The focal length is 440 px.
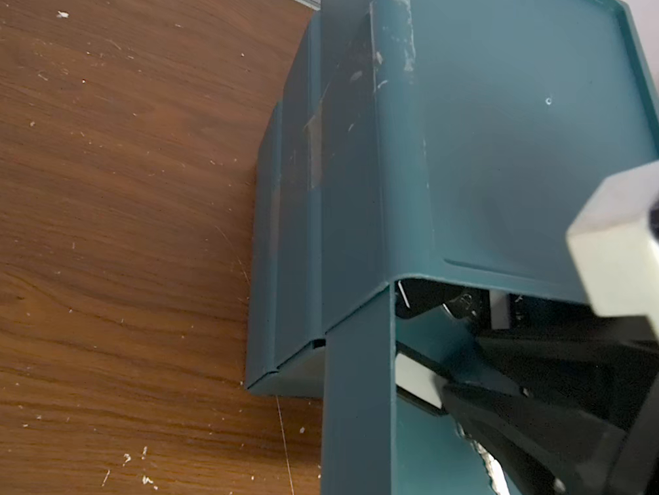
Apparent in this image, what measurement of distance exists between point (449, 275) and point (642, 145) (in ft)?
0.563

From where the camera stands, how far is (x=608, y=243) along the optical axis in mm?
109

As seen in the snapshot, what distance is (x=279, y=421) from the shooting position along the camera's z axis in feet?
1.079

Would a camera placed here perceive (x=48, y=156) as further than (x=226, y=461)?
Yes

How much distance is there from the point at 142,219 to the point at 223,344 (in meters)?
0.112

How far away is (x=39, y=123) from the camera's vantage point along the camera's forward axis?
1.133ft

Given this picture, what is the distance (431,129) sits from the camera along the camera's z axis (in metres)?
0.180

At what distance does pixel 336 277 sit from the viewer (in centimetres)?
18.5

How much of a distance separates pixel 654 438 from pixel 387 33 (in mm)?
167

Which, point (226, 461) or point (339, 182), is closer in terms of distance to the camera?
point (339, 182)

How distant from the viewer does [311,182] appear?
0.751 ft

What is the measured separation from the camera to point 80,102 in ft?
1.201

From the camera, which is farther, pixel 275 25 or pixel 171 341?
pixel 275 25

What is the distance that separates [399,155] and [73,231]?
26.7cm

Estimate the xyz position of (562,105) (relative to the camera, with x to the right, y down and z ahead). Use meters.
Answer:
(0.116, -0.065, 0.226)

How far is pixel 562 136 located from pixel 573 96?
3.2cm

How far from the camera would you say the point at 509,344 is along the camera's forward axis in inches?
8.05

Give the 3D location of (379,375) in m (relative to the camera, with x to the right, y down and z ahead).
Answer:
(0.017, 0.041, 0.148)

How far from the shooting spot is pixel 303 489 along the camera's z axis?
317 mm

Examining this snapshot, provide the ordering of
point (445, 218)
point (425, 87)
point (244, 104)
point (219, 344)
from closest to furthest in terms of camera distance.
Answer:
point (445, 218)
point (425, 87)
point (219, 344)
point (244, 104)

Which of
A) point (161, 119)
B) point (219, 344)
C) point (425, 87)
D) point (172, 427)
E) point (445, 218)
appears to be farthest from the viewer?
point (161, 119)

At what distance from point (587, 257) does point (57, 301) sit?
1.041 feet

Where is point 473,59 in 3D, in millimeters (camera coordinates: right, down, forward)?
(66, -79, 209)
